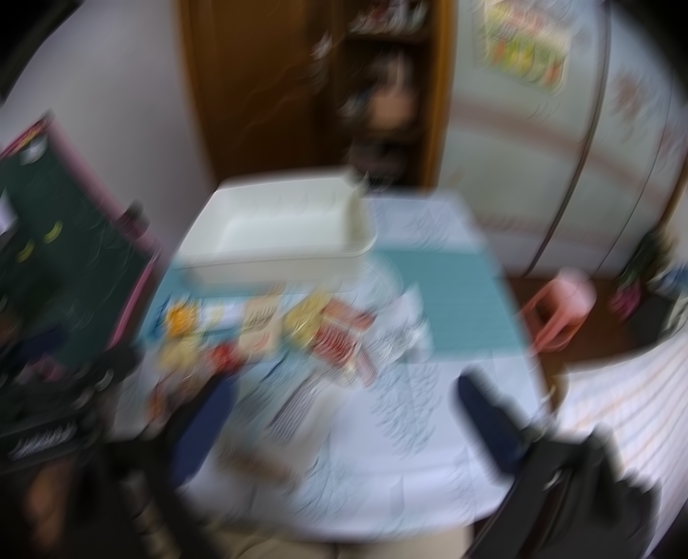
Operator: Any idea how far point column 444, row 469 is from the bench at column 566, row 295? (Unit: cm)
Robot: approximately 106.4 cm
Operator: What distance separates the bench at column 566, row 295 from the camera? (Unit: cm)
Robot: approximately 84.5 cm
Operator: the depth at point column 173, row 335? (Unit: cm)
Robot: approximately 33.0 cm
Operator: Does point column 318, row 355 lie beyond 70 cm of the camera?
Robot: no
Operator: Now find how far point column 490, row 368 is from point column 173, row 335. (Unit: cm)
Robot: approximately 46.6 cm
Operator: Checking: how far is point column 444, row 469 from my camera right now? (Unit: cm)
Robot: approximately 24.2 cm
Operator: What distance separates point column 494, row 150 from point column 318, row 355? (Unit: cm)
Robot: approximately 101.9 cm
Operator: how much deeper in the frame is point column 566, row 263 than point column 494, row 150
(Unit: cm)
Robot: approximately 44.9 cm
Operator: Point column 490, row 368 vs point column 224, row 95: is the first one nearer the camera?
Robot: yes
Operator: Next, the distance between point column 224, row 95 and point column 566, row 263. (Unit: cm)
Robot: approximately 236.4 cm
